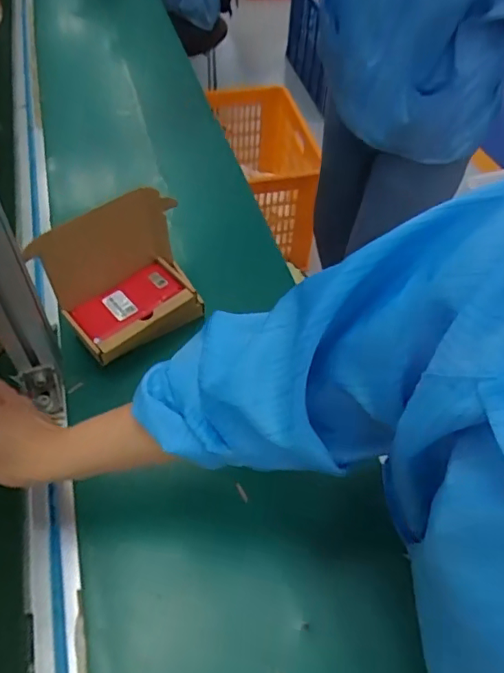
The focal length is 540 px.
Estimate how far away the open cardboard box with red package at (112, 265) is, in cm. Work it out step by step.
Opposite edges: (43, 269), (177, 202)
Actual size ≈ 17.3 cm
Size in the image = √((177 - 43)² + (269 - 202)²) = 150 px
Depth = focal length · actual size / size in the image = 540 · 17.3 / 150 = 62.3 cm
